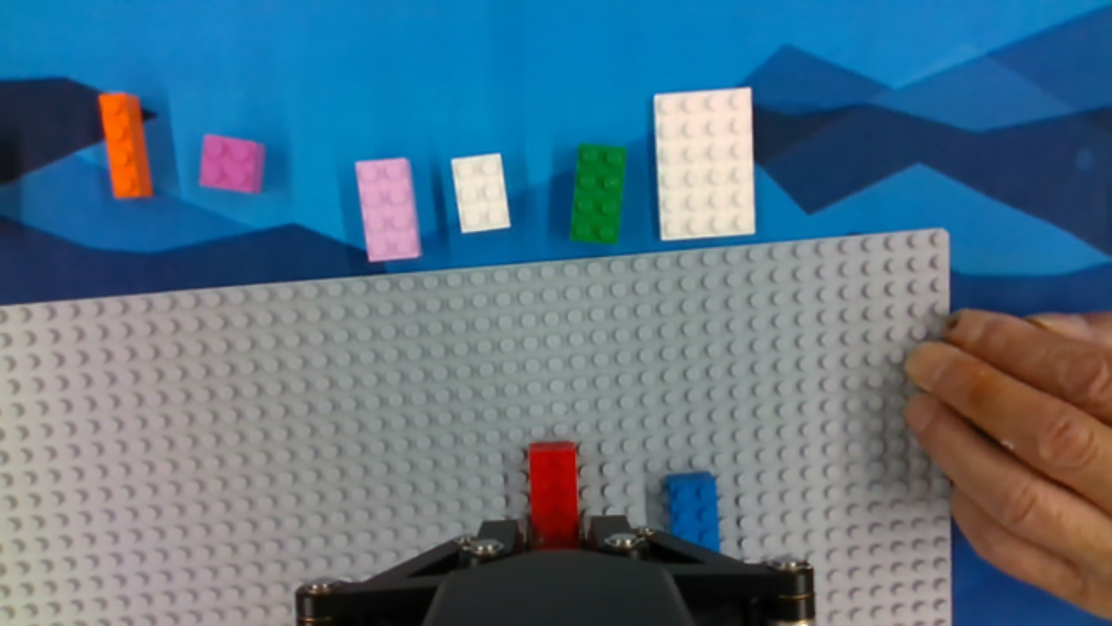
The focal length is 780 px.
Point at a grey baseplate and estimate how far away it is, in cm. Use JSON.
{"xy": [264, 433], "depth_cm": 27.2}
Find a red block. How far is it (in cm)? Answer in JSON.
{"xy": [553, 480], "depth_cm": 26.0}
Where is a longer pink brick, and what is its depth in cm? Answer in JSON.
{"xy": [384, 176], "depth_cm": 25.6}
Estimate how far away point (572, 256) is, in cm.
27.1
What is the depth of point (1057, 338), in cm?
23.6
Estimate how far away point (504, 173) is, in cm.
26.6
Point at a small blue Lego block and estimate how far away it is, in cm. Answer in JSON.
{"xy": [692, 492], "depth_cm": 27.0}
